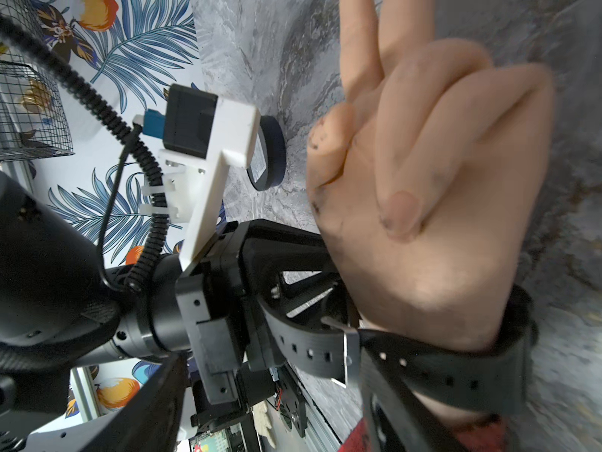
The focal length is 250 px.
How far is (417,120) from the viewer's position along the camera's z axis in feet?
0.252

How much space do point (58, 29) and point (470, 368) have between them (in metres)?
0.748

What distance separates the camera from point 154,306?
14.5 centimetres

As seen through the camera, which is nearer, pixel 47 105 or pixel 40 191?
pixel 47 105

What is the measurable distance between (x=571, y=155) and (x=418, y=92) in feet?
0.201

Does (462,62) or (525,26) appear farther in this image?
(525,26)

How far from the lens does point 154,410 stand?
0.067 m

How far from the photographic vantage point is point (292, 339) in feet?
0.356

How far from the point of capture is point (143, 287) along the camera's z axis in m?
0.145

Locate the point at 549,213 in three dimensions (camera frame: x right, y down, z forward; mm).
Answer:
(89, -4, 102)

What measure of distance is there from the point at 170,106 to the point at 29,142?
0.479 metres

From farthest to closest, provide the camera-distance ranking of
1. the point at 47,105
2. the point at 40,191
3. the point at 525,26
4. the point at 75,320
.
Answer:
the point at 40,191
the point at 47,105
the point at 75,320
the point at 525,26

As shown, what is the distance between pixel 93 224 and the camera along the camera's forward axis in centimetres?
50.8

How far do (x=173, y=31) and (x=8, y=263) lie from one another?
24.89 inches

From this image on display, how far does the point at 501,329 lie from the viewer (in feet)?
0.303

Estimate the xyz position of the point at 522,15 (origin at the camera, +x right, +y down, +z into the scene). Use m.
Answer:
(0.077, -0.069, 0.097)

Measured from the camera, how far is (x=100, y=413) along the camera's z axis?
550mm
